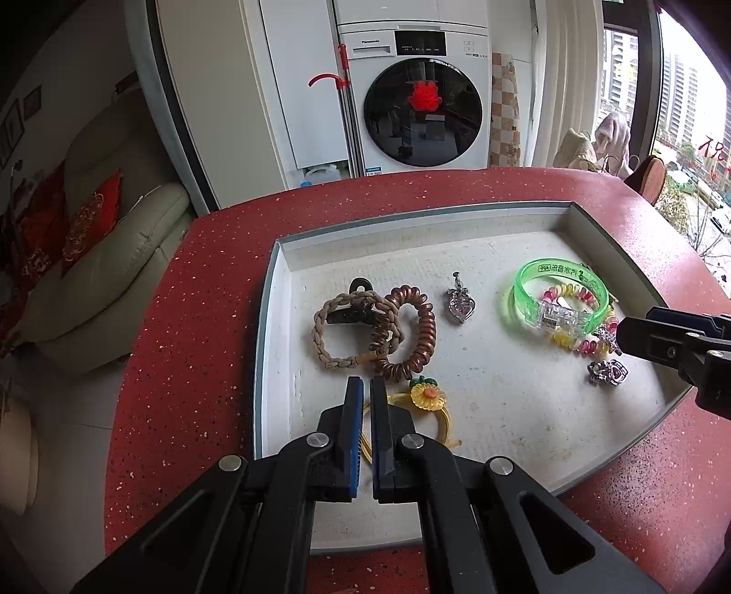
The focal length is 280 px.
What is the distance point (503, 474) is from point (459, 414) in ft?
0.28

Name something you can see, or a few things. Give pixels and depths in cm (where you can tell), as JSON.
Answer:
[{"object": "tray", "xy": [293, 256], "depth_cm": 22.6}, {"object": "yellow flower hair tie", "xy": [427, 396]}]

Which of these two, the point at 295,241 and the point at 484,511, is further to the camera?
the point at 295,241

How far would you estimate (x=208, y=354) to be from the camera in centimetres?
19.8

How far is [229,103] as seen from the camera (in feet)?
1.91

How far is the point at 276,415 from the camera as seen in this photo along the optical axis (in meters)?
0.14

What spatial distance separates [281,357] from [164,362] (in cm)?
12.8

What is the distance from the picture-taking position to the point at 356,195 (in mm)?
324

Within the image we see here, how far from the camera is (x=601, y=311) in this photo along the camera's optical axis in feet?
0.46

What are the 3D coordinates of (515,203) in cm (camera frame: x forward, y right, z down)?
(21.8, 13.4, -10.0)

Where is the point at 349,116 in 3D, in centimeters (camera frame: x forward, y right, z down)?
(77.1, -6.2, -64.9)

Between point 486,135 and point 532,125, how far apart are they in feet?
1.12

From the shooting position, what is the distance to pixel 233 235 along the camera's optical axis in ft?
1.01

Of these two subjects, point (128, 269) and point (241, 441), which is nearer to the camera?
point (241, 441)

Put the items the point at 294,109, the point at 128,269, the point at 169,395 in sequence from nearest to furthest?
the point at 169,395
the point at 128,269
the point at 294,109

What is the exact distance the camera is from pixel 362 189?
0.33 metres

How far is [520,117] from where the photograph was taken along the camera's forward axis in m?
0.98

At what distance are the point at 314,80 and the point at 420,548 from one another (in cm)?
101.6
